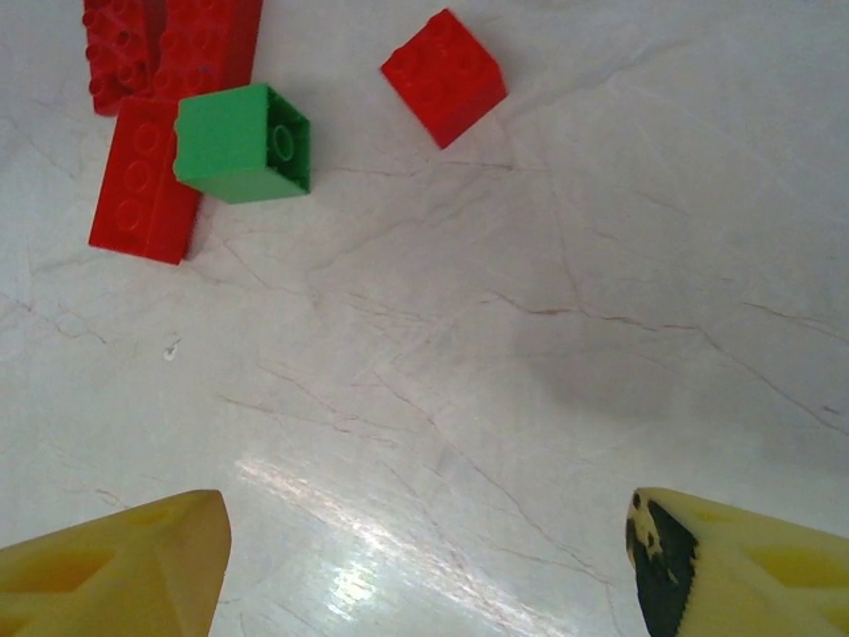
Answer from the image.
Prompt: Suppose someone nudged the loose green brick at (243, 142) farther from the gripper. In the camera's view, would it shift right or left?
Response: Left

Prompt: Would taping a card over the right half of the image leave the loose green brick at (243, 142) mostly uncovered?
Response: Yes

